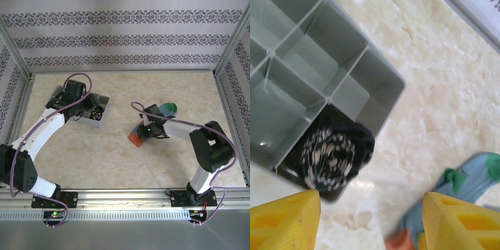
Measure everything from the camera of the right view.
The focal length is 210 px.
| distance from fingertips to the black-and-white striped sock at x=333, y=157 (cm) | 9.3 |
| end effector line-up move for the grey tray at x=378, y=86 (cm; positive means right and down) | (0.9, -0.2) |
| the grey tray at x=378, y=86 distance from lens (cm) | 26.9 |
